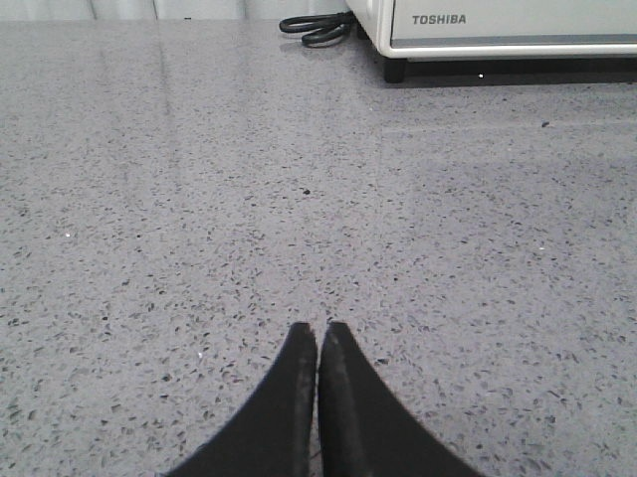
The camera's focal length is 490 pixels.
The depth at point 229,221 is 23.8 cm.
Comparing how far point 140,227 and point 556,99 are from the camera, the farther is point 556,99.
Comparing how far point 285,267 and point 276,436 are from the camera, the farther is point 285,267.
The distance from the camera to point 284,171 is 27.9 cm.
The distance separating point 140,227 and point 285,267 is roughly 7.6 cm.
Point 142,215 lies at roughly 24.1 cm from the camera.
Going straight from point 284,171 to point 229,221 covers 5.5 cm.
The actual distance between point 276,436 and point 142,215 is close to 19.3 cm.
